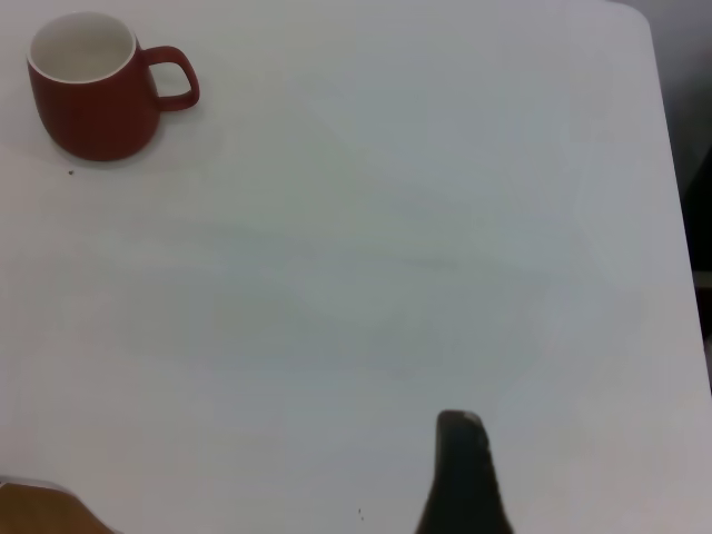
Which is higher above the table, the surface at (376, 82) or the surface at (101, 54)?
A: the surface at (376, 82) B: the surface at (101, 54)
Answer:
B
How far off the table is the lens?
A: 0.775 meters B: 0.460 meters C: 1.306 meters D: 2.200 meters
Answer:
B
